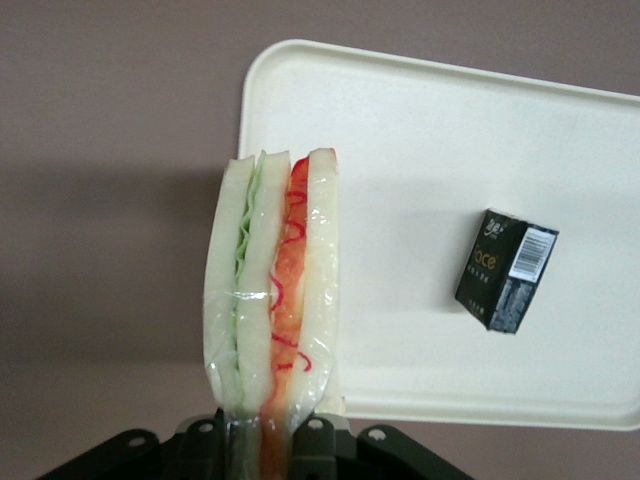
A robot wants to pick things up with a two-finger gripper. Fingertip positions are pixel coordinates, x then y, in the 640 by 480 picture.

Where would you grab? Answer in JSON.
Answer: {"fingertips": [[473, 323], [522, 208]]}

